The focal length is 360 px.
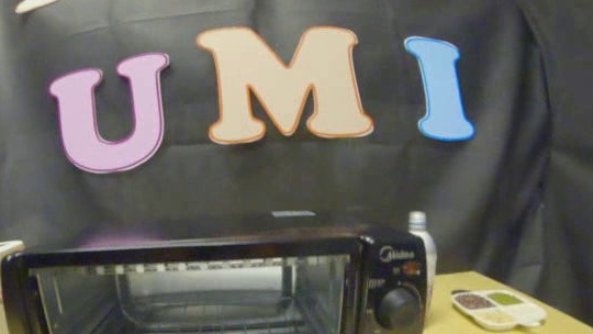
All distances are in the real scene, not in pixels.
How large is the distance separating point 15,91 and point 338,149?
840 millimetres

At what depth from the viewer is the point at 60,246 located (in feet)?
0.783

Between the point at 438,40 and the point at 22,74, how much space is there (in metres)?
1.093

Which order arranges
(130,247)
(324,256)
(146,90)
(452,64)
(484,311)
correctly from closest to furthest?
(130,247)
(324,256)
(484,311)
(146,90)
(452,64)

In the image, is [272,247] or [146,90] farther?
[146,90]

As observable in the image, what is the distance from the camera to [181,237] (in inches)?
10.13

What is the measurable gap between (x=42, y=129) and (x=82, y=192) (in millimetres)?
229

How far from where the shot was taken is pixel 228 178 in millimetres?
777

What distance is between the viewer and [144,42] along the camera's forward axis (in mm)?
782

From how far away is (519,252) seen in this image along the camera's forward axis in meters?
0.918

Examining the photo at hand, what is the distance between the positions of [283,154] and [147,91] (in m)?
0.349

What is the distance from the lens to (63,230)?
28.63 inches

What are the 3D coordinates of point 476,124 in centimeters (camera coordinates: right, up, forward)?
(48.0, 16.3, 87.7)

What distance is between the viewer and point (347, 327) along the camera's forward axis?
26.4 cm

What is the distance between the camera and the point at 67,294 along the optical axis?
0.854 feet

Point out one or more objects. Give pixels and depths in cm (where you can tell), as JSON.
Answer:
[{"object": "pale bottle", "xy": [429, 262]}, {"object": "small white divided dish", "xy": [499, 307], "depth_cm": 55.1}, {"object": "black toaster oven", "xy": [205, 320]}]

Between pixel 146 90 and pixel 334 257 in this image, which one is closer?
pixel 334 257

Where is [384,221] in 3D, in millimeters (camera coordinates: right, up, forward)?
(210, -135, 828)
